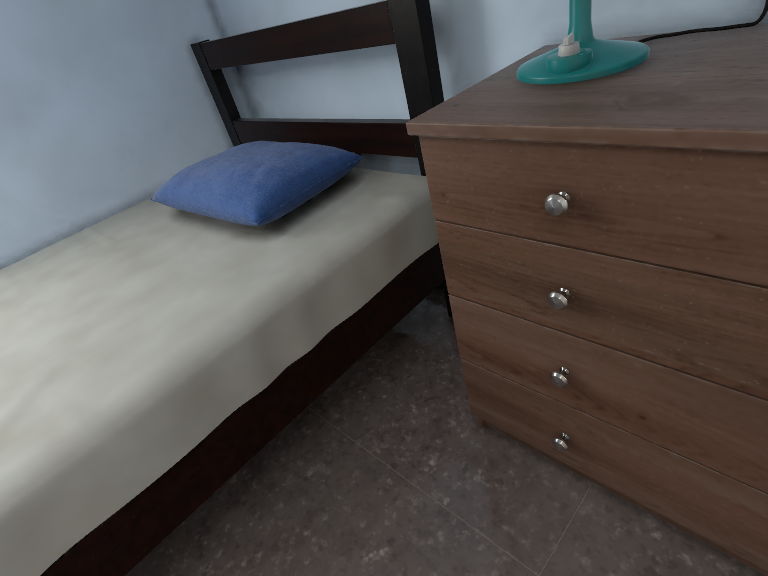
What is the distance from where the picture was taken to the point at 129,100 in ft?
5.474

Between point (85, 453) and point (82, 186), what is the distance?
4.086 feet

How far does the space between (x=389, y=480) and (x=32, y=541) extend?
733mm

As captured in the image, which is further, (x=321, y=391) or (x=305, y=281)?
(x=321, y=391)

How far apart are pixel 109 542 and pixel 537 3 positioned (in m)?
1.377

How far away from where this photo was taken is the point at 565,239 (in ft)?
2.243

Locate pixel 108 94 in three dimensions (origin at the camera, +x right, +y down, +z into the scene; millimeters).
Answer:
(-992, -697, 1618)

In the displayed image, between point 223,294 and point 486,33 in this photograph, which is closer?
point 223,294

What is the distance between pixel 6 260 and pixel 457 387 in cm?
157.3

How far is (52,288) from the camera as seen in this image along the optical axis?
1268 mm

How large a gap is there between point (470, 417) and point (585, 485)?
329 mm

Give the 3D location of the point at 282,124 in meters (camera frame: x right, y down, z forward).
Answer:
(-0.374, -0.602, 1.655)

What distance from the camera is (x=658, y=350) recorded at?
26.79 inches

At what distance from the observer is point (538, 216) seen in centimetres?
69.4

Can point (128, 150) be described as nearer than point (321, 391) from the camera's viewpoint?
No

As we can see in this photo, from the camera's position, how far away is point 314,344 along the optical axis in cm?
106.4

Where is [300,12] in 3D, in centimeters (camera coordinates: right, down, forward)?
(-27.4, -90.4, 147.4)

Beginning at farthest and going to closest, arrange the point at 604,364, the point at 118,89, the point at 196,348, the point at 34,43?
1. the point at 118,89
2. the point at 34,43
3. the point at 196,348
4. the point at 604,364

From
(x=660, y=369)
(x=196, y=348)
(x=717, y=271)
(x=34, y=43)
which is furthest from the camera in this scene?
(x=34, y=43)

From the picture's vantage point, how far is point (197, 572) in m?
1.083

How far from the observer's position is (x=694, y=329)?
0.622 metres

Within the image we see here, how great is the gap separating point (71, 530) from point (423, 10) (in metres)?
1.266

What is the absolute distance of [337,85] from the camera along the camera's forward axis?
1.547 meters
